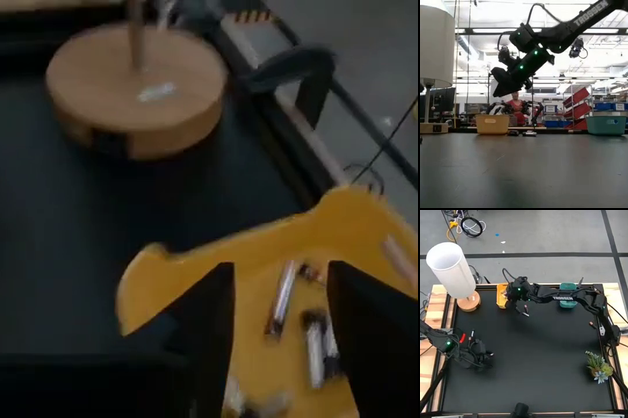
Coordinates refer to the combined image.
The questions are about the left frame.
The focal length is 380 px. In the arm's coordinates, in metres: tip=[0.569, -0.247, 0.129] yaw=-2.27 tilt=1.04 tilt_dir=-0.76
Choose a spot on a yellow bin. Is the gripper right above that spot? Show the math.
Yellow bin: at (356, 248)
Going straight down, the gripper lands at: (236, 385)
Gap right in the picture ≈ 0.070 m
Gap up in the picture ≈ 0.076 m
Picture right, in the arm's axes = (cos(yaw), sin(yaw)) = (cos(-2.27), sin(-2.27)) = (-0.644, -0.765)
Picture up, in the arm's axes = (-sin(yaw), cos(yaw)) = (0.765, -0.644)
Move = gap right × picture right + gap up × picture up = 0.070 × (-0.644, -0.765) + 0.076 × (0.765, -0.644) = (0.013, -0.102) m
New position = tip + move = (0.569, -0.247) + (0.013, -0.102) = (0.582, -0.349) m
Length of the move = √(0.013² + (-0.102)²) = 0.103 m
Lined up (within 0.02 m)? 0.103 ≥ 0.02, so no
